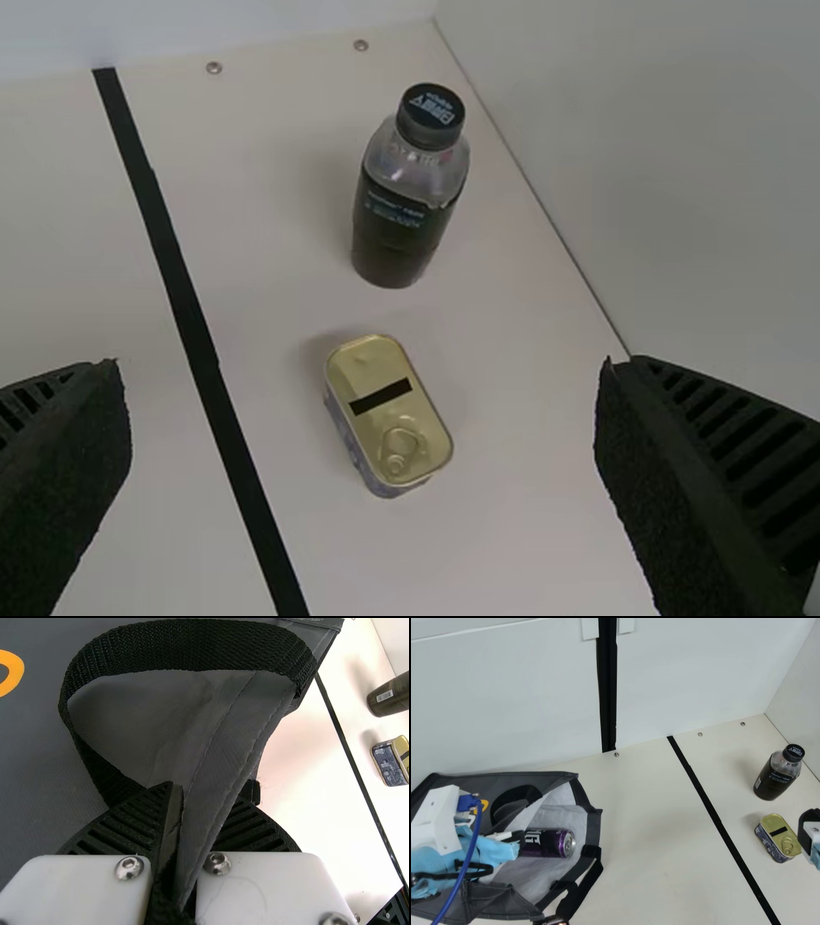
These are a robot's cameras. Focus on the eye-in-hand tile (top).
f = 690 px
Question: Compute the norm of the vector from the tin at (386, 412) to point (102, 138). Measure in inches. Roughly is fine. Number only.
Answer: 13

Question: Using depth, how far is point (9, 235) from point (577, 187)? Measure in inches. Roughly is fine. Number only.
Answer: 17

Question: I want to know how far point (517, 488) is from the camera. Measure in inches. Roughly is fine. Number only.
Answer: 19

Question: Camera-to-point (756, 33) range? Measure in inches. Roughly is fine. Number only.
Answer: 15

